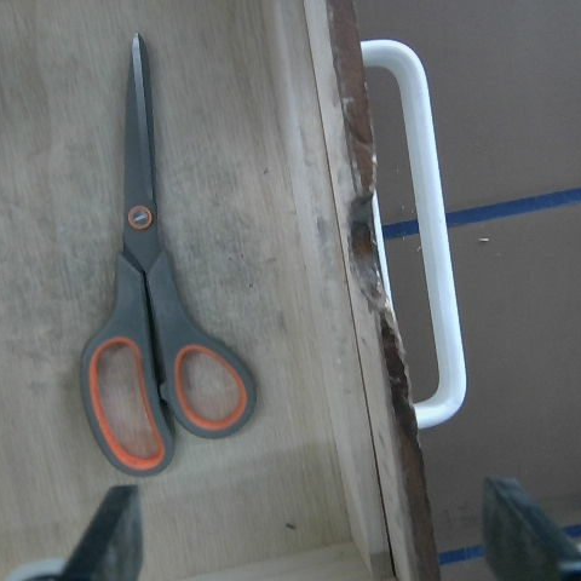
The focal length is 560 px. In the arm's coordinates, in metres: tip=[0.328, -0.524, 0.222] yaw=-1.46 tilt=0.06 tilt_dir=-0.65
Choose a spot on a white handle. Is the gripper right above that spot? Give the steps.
White handle: at (391, 55)
Going straight down, the gripper lands at: (282, 391)
Gap right in the image ≈ 0.046 m
Gap up in the image ≈ 0.148 m
Image right, in the arm's axes = (cos(yaw), sin(yaw)) = (cos(-1.46), sin(-1.46)) = (0.111, -0.994)
Image up, in the arm's axes = (-sin(yaw), cos(yaw)) = (0.994, 0.111)
Move = gap right * image right + gap up * image up = 0.046 * (0.111, -0.994) + 0.148 * (0.994, 0.111) = (0.152, -0.029) m
Target = tip + move = (0.328, -0.524) + (0.152, -0.029) = (0.480, -0.553) m
Distance to move = sqrt(0.152^2 + (-0.029)^2) = 0.155 m
Lined up (within 0.02 m)? 0.155 >= 0.02, so no
